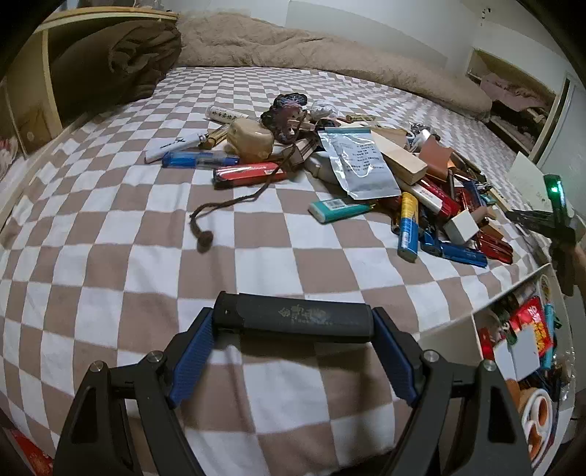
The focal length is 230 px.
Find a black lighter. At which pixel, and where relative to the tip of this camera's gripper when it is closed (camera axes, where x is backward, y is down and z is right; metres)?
(293, 318), offset (0.027, -0.003, 0.001)

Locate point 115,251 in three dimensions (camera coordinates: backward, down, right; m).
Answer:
(-0.127, 0.000, -0.127)

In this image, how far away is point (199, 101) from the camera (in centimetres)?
36.0

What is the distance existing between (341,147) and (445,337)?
206mm

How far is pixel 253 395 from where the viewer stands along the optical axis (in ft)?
0.310

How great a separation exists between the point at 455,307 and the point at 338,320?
0.405ft

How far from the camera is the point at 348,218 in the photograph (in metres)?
0.198

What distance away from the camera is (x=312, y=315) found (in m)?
0.105

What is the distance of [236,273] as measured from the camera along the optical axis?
5.39 inches

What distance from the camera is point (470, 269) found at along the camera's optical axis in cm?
18.4

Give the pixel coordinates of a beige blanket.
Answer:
[330,55]

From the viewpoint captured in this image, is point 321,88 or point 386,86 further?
point 386,86

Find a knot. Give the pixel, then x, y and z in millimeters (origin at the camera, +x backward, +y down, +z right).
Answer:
[205, 234], at (-153, -12, -61)

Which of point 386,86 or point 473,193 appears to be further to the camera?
point 386,86

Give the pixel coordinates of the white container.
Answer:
(513, 352)

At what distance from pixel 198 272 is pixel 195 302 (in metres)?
0.020

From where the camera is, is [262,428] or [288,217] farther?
[288,217]

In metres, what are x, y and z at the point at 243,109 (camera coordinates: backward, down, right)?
(-0.364, -0.273, -0.091)

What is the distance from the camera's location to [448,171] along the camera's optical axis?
243 mm

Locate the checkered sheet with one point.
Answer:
(110,256)

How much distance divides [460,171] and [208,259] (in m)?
0.398

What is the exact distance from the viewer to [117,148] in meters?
0.211
